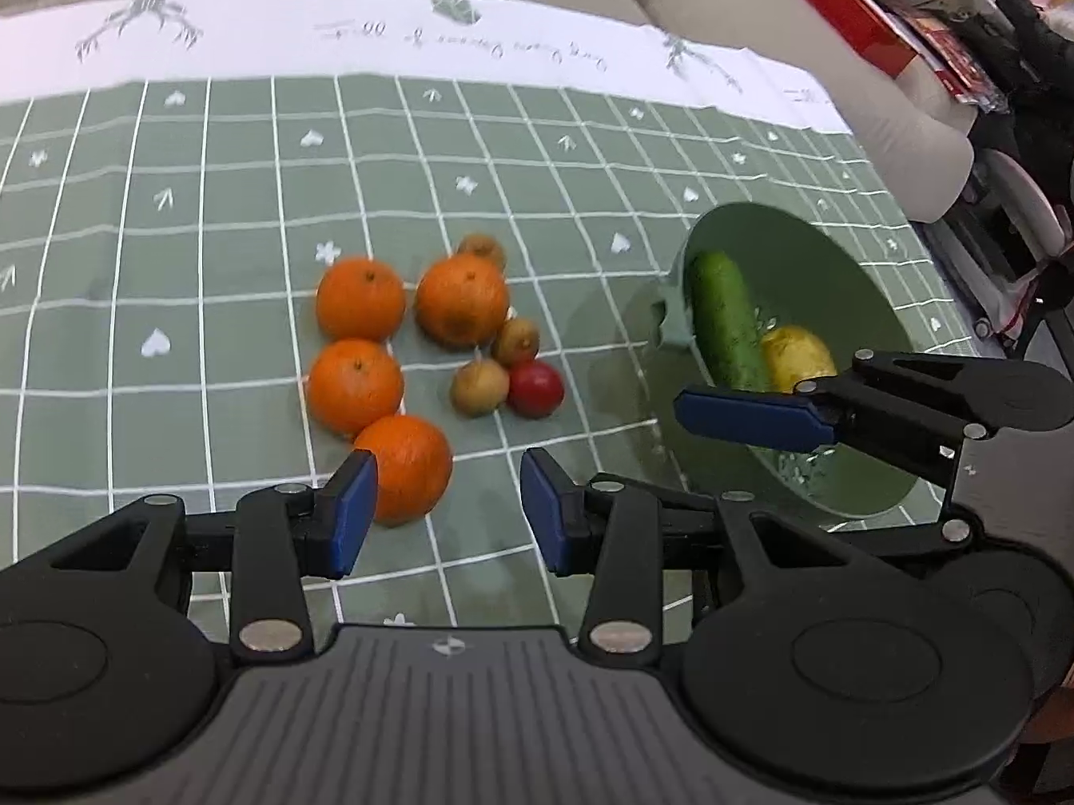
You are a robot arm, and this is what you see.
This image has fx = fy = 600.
[request] Would it be wrong to say the cucumber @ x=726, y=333 is in the left half of the picture? Answer in JSON.
[reply] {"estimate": "yes"}
[request] On a slide of this picture viewed from its printed side, which way from the cucumber is the small brown fruit @ x=478, y=387, right or left? Answer in JSON.
[reply] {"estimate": "left"}
